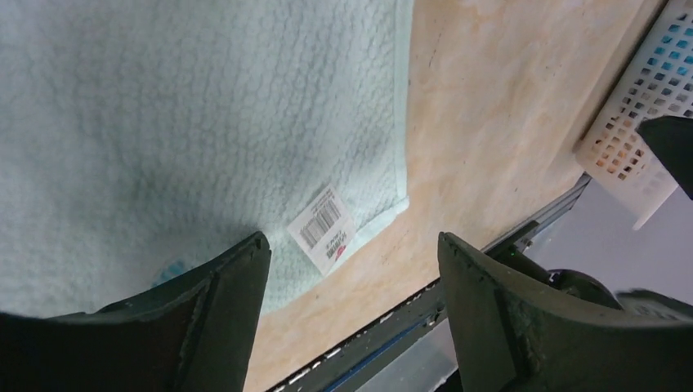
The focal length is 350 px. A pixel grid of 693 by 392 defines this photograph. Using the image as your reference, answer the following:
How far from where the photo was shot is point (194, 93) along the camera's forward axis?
106 mm

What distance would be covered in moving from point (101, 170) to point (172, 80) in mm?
33

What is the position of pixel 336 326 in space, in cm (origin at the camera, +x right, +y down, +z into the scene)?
(-1.2, 10.1, 27.3)

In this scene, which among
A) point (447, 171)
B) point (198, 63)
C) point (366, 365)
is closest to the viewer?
point (198, 63)

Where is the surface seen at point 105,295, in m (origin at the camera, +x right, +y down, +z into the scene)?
(-0.088, 0.036, 0.125)

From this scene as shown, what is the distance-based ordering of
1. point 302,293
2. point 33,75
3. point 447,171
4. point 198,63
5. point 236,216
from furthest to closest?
1. point 447,171
2. point 302,293
3. point 236,216
4. point 198,63
5. point 33,75

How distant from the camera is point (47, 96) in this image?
3.31 inches

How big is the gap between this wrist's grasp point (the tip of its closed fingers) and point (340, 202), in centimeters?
3.8

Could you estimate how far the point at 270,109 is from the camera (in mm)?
127

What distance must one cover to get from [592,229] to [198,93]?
2.509 ft

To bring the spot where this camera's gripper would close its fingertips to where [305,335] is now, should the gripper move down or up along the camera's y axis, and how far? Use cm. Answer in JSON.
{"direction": "down", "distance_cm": 7.8}

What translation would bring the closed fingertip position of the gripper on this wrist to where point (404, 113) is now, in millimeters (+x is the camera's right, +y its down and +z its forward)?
(26, -60, 25)

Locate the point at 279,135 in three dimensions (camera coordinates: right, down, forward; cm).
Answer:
(-2.8, -2.4, 13.7)

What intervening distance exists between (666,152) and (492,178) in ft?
0.461

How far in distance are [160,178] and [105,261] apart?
0.115 feet

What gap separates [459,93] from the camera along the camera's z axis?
0.663 feet

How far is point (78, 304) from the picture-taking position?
12.0 centimetres

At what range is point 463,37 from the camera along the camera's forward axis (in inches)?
6.91

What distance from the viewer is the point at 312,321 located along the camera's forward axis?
0.242 metres

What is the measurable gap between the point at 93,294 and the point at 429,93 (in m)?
0.169

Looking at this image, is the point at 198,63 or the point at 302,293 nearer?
the point at 198,63

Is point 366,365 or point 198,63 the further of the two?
point 366,365

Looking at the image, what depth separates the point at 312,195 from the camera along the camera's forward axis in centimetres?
16.7

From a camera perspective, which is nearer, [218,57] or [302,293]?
[218,57]

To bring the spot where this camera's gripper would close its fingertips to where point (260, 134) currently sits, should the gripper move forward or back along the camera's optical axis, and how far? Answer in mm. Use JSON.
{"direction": "back", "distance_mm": 19}

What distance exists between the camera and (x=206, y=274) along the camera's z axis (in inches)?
3.79
